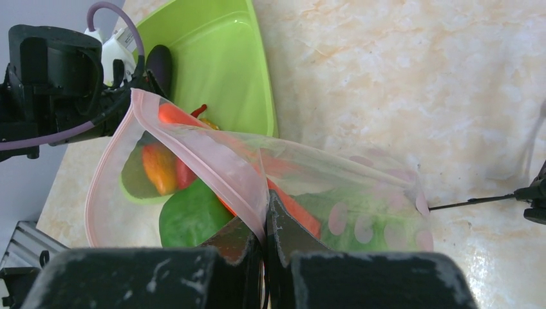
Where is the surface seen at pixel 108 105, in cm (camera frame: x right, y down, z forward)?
(-19.3, -5.9, 32.4)

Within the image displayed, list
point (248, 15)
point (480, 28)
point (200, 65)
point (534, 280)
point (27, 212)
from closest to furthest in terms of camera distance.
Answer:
point (534, 280)
point (480, 28)
point (248, 15)
point (200, 65)
point (27, 212)

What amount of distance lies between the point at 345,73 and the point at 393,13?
113mm

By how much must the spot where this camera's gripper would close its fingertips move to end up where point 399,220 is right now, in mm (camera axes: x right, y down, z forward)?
(139, 48, 147)

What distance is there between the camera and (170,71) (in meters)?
0.54

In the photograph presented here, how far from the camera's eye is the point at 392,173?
0.33m

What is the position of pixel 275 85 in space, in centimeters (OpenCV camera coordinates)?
(0.5, -11.7, 46.0)

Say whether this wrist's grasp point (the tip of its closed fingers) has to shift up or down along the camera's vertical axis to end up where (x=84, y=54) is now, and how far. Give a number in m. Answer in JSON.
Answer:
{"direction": "up", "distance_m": 0.122}

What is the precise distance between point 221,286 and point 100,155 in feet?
2.17

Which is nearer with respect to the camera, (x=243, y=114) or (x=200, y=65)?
(x=243, y=114)

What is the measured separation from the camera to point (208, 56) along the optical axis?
1.744ft

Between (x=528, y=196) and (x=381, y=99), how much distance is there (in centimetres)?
19.6

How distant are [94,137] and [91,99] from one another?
5.0 cm

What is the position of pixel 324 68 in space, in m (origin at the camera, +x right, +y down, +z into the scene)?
(0.079, -0.137, 0.433)

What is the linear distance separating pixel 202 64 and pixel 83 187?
1.209ft

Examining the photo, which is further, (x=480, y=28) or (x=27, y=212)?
(x=27, y=212)

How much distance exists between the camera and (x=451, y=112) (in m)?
0.35

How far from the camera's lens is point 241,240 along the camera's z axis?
3.24 inches

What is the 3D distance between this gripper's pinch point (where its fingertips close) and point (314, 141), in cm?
27.1

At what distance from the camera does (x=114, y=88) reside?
0.37m

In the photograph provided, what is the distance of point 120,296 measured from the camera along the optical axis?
0.098 feet

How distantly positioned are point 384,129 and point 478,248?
172mm

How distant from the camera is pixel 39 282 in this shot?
0.03 metres

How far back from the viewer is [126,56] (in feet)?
1.21

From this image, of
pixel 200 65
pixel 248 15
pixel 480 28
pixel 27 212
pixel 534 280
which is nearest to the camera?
pixel 534 280

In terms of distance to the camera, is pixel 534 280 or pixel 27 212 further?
pixel 27 212

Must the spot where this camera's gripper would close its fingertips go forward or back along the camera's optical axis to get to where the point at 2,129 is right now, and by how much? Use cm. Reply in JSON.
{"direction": "forward", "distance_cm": 10.0}
